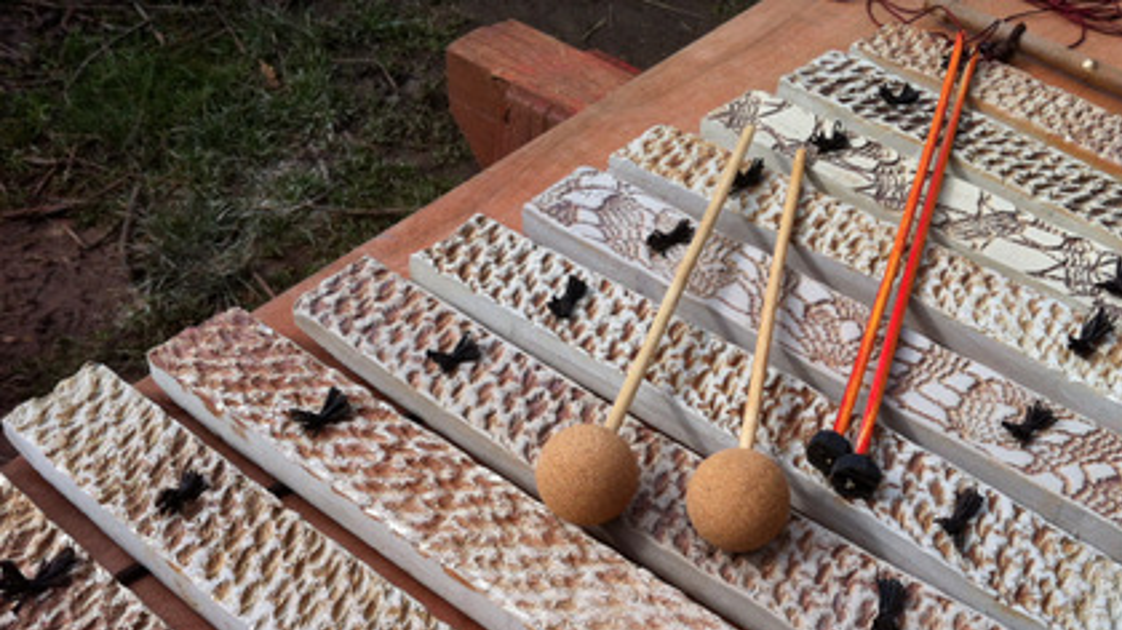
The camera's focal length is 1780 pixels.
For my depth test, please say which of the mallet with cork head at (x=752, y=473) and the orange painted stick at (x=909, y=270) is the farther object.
The orange painted stick, it's more distant.

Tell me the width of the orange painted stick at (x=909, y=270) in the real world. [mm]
It measures about 7 millimetres.

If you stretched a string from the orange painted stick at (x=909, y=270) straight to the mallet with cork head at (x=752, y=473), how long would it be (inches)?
Just about 8.8 inches.

